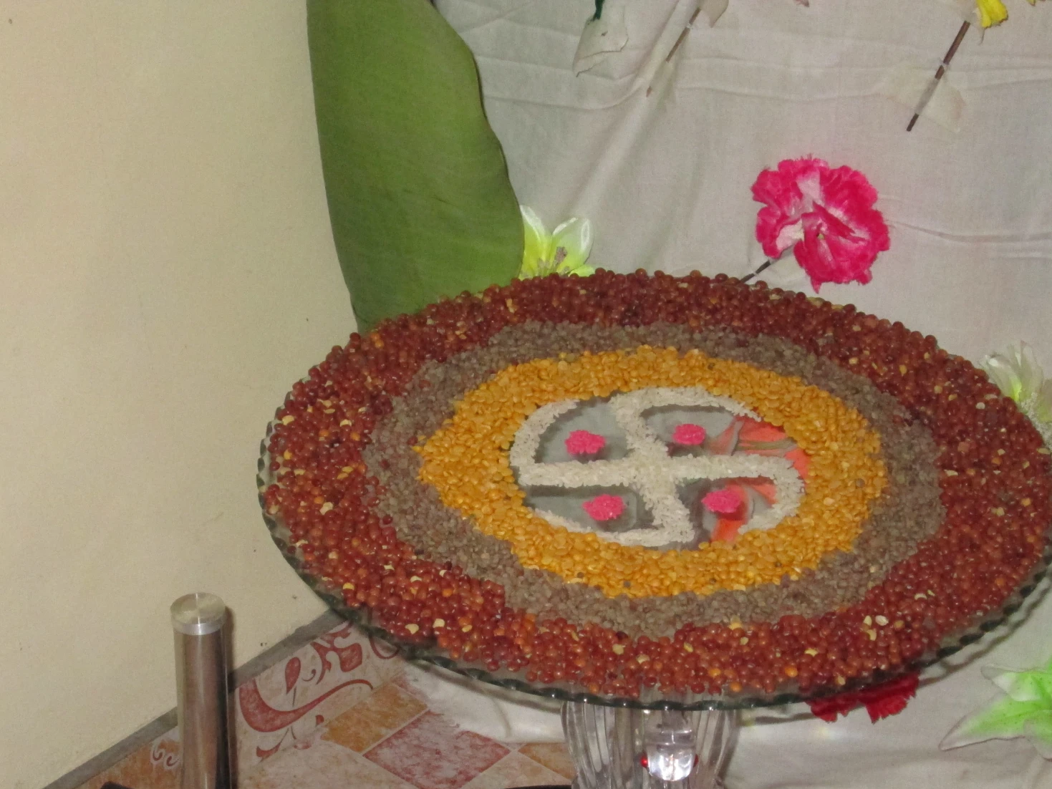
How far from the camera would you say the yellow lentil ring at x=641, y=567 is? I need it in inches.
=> 56.0 in
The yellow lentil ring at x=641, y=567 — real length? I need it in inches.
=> 10.9 in
